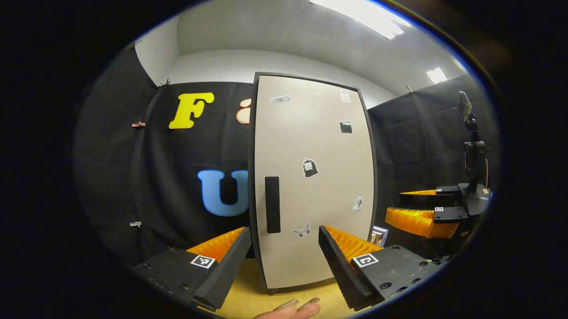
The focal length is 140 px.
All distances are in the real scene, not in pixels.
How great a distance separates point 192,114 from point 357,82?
77.53 inches

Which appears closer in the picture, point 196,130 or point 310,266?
point 310,266

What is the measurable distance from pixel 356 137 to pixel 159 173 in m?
1.02

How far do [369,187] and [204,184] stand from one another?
79.8 centimetres

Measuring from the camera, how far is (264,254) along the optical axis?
11.72 inches

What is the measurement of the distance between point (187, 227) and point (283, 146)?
32.18 inches

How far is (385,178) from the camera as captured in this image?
1075 mm

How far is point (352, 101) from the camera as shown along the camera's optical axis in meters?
0.40

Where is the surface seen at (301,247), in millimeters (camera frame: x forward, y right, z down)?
(315, 52, 260)

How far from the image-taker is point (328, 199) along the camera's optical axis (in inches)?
13.48

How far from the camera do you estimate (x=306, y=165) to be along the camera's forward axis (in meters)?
0.35

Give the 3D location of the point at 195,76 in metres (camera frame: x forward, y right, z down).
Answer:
(0.840, -0.741, -0.834)

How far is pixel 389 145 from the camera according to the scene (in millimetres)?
1072

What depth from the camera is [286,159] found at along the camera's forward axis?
0.34 m

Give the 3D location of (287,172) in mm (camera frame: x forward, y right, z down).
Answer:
(338, 15, 28)

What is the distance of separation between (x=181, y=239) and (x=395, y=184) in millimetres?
1802

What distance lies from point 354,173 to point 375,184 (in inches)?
3.71

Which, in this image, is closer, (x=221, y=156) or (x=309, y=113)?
(x=309, y=113)

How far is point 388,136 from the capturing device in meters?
1.08

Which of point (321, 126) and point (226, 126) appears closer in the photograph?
point (321, 126)

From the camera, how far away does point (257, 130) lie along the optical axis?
0.34 meters
